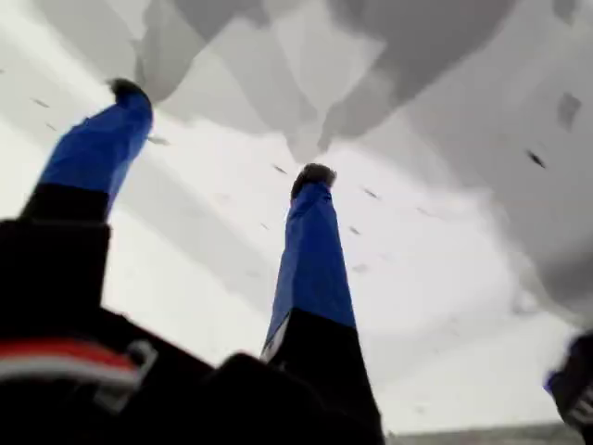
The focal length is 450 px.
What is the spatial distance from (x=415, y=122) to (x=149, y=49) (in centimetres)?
9.5

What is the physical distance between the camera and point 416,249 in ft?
0.658

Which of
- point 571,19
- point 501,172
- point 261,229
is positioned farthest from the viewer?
point 261,229

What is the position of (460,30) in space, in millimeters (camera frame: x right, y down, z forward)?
(46, -53, 127)

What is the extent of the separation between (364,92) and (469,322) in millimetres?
144

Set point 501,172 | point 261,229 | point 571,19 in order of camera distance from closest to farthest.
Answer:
point 571,19
point 501,172
point 261,229

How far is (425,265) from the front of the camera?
0.208 metres

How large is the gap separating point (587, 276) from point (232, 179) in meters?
0.153

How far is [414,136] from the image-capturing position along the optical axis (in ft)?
0.510

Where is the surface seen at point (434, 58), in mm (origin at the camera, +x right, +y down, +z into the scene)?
(41, -48, 134)

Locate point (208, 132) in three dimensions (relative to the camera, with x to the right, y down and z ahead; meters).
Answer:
(-0.034, -0.036, 0.178)

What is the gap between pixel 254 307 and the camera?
28.0 cm

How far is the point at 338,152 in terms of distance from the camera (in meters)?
0.169

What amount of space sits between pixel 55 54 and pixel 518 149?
0.554ft

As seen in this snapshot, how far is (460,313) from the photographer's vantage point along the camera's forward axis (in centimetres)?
23.1

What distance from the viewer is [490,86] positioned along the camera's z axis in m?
0.137

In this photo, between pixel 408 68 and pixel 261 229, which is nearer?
pixel 408 68

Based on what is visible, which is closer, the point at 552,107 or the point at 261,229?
the point at 552,107

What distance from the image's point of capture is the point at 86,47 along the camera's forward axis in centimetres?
16.5

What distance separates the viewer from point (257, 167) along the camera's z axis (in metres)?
0.186

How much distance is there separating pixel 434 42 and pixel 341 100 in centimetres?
3.4

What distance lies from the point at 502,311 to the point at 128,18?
0.203 meters

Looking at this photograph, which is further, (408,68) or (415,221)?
(415,221)
